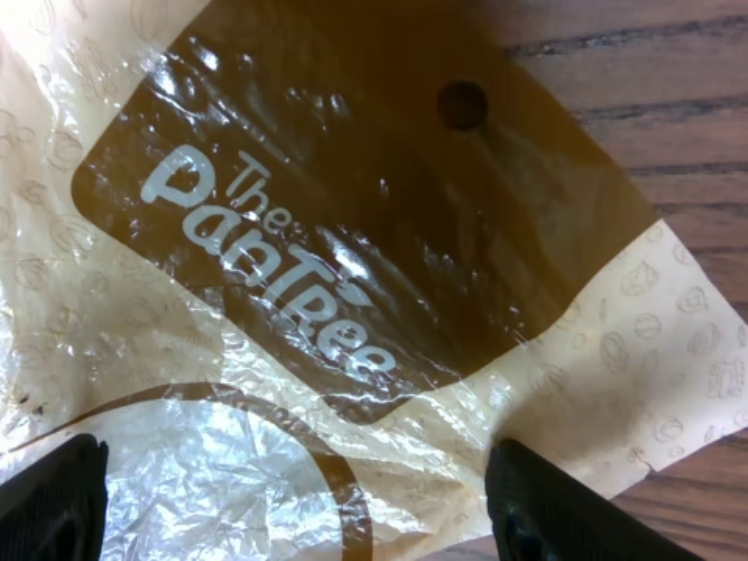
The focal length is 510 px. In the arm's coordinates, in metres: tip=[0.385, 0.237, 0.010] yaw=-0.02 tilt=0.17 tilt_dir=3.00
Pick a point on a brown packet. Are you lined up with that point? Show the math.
Brown packet: pixel (409, 282)
Going straight down, the gripper lands at: (313, 441)
Error right in the image ≈ 0.016 m
Error up in the image ≈ 0.033 m
Image right, in the arm's axes = (cos(yaw), sin(yaw)) = (cos(-0.02), sin(-0.02)) = (1.000, -0.020)
Image up, in the arm's axes = (-sin(yaw), cos(yaw)) = (0.020, 1.000)
Move = error right × image right + error up × image up = 0.016 × (1.000, -0.020) + 0.033 × (0.020, 1.000) = (0.017, 0.033) m
New position = tip + move = (0.385, 0.237) + (0.017, 0.033) = (0.402, 0.270) m
Distance to move = √(0.017² + 0.033²) = 0.037 m
Lined up (within 0.02 m)? 0.037 ≥ 0.02, so no
